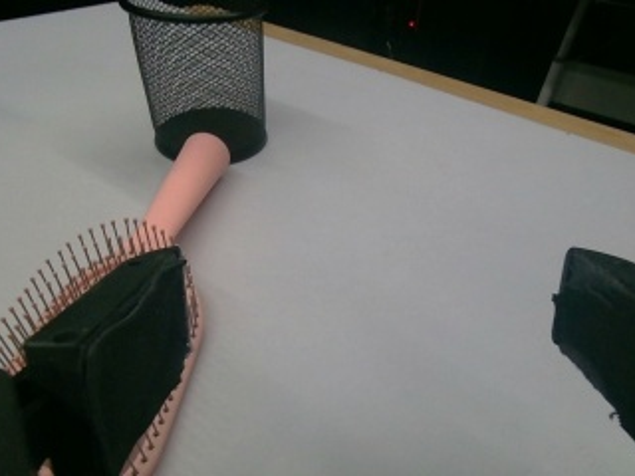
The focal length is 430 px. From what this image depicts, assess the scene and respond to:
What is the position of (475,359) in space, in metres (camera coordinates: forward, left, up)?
(0.194, -0.072, -0.056)

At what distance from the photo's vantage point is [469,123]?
385mm

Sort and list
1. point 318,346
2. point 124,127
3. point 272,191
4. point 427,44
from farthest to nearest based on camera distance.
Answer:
point 427,44 → point 124,127 → point 272,191 → point 318,346

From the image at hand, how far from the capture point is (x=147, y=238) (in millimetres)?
216

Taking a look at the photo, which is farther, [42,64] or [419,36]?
[419,36]

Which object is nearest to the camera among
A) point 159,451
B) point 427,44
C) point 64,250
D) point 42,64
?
point 159,451

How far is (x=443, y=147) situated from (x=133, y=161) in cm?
23.5

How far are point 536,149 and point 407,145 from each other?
11.2 cm

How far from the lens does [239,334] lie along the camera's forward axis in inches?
7.78

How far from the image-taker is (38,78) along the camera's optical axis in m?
0.398

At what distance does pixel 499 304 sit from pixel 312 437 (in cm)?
11.9

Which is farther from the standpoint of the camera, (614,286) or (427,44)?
(427,44)

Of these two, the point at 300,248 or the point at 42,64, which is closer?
the point at 300,248

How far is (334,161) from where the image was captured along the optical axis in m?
0.319

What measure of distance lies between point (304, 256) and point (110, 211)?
0.399ft

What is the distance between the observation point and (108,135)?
0.328 meters

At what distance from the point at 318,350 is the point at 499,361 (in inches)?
3.25

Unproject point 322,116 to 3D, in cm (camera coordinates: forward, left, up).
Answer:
(37.7, -0.5, 10.7)

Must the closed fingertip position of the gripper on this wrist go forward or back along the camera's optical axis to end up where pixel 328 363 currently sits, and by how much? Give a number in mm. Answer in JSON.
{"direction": "forward", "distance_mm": 76}

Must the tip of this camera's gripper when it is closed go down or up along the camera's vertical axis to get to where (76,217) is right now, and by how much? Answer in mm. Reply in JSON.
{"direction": "up", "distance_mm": 21}

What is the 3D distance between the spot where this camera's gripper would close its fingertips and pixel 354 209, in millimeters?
165

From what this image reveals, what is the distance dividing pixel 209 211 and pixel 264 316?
9.0cm

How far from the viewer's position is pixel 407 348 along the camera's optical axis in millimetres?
197

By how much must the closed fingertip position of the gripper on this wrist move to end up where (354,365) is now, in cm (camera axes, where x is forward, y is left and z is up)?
(7.6, -0.3, -4.8)

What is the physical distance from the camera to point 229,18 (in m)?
0.246

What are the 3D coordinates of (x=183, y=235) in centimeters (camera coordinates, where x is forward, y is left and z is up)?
(24.7, 7.6, 0.2)

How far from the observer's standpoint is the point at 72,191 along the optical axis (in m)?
0.273
